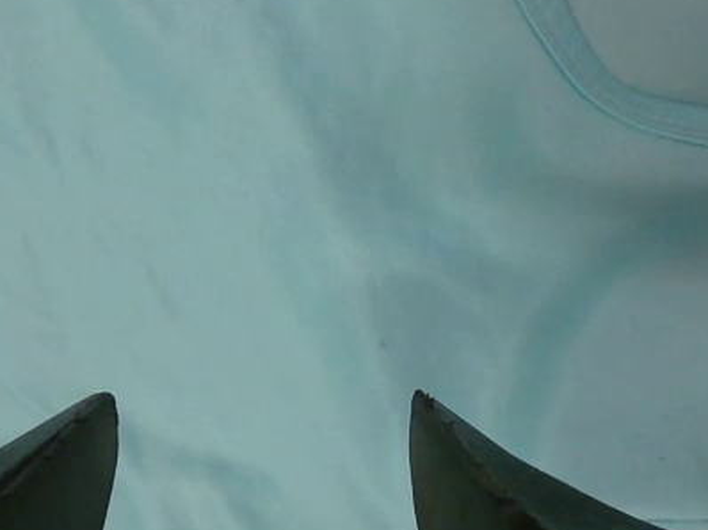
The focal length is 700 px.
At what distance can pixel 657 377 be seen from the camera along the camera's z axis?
23.5cm

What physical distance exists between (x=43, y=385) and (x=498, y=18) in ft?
0.703

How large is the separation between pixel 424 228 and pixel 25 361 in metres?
0.168

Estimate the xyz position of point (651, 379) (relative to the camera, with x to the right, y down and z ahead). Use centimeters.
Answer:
(9.7, 3.8, 23.6)

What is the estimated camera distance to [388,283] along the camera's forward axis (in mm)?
239

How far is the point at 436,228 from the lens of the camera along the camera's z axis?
232 mm

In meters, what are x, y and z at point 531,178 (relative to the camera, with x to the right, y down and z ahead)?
(0.054, -0.026, 0.223)

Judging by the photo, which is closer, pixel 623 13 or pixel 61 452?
pixel 61 452

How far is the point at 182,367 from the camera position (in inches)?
10.23

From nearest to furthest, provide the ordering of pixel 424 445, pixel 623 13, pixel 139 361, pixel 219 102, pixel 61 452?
pixel 61 452 → pixel 424 445 → pixel 623 13 → pixel 219 102 → pixel 139 361

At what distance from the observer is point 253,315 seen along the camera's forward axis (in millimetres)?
250

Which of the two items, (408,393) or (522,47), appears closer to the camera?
(522,47)

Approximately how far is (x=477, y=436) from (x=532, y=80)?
0.130 metres

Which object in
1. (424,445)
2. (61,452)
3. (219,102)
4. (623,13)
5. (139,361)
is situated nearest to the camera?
(61,452)

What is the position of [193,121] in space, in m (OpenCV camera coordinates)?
(-0.054, -0.047, 0.233)

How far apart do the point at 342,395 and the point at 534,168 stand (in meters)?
0.102

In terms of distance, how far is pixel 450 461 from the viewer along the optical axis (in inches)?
4.41

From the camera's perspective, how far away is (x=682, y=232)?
222 millimetres

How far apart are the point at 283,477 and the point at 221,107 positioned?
0.140 m

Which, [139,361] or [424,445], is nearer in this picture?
[424,445]

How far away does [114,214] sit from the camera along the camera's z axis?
0.809ft

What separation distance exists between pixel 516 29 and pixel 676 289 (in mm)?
93

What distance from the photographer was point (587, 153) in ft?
0.720
